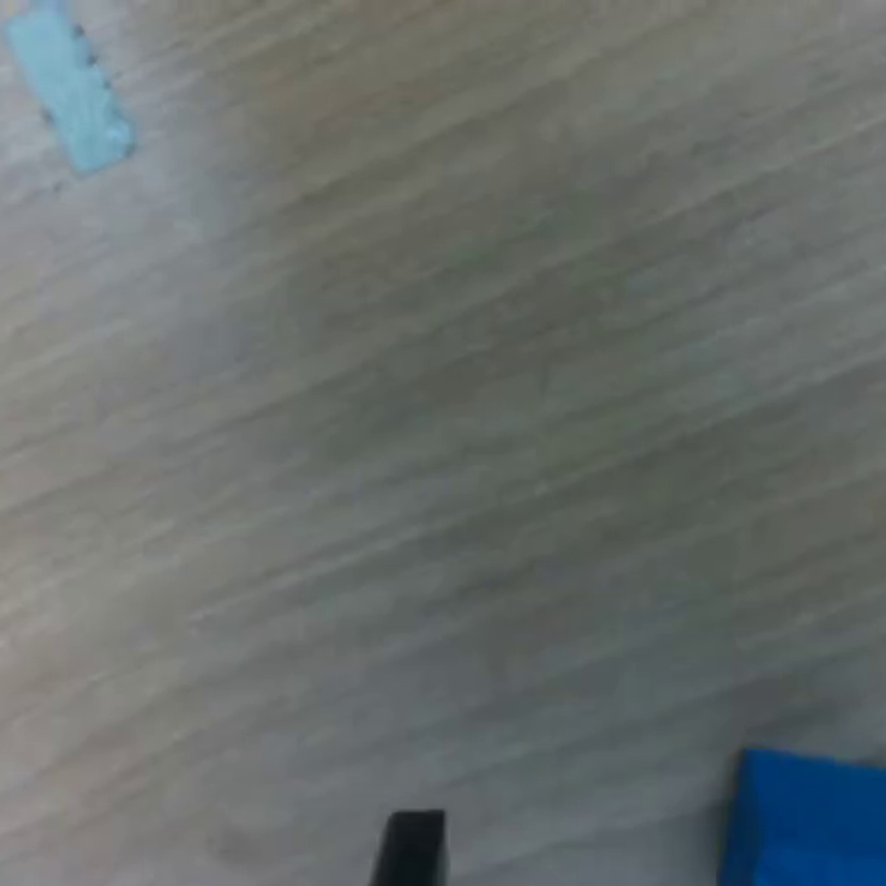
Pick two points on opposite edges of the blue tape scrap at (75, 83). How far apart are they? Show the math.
True size ≈ 1.0 cm
Opposite edges: (41, 101), (102, 70)
Size in the image = √((102 - 41)² + (101 - 70)²) = 68 px
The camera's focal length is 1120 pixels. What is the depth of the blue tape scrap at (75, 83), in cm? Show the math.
Distance from the camera = focal length × true size / size in the image = 1120 × 1.0 / 68 = 16.5 cm
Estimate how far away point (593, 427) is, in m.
0.17
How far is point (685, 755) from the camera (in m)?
0.18
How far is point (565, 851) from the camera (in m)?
0.18
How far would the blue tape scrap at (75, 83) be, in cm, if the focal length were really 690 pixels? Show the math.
Distance from the camera = focal length × true size / size in the image = 690 × 1.0 / 68 = 10.1 cm
